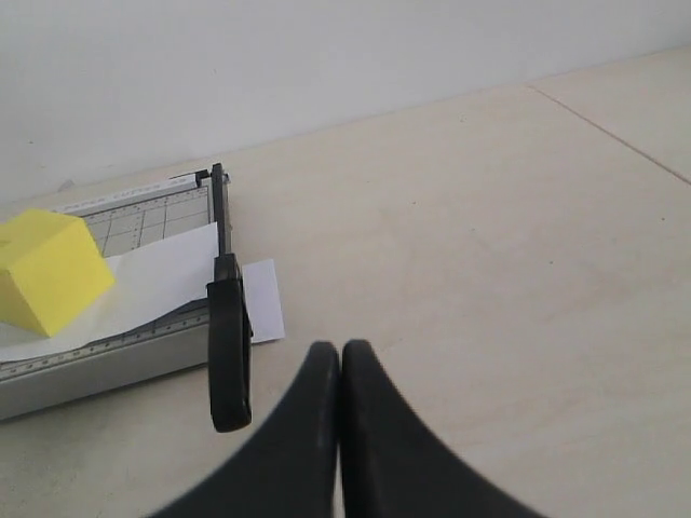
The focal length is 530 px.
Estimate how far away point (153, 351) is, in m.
0.362
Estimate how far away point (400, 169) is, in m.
0.565
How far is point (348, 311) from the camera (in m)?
0.404
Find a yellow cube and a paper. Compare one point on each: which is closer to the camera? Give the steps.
Yellow cube: at (54, 269), depth ≈ 37.1 cm
Paper: at (166, 274), depth ≈ 41.0 cm
Compare the depths: 37.1 < 41.0
Answer: yellow cube
